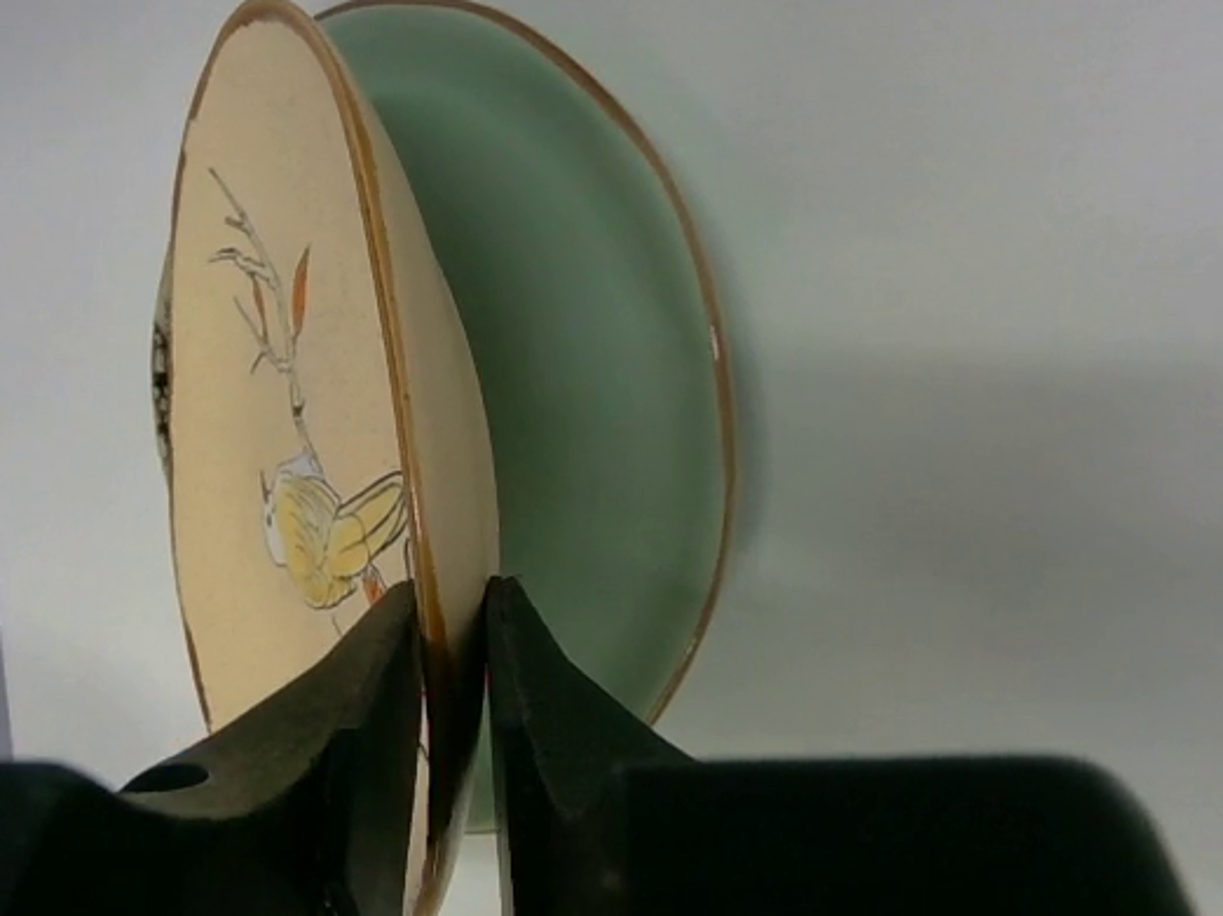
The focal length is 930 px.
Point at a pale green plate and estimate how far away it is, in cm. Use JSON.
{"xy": [600, 336], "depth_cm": 18.7}
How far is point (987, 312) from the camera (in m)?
0.148
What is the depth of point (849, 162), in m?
0.160
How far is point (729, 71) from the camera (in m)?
0.172
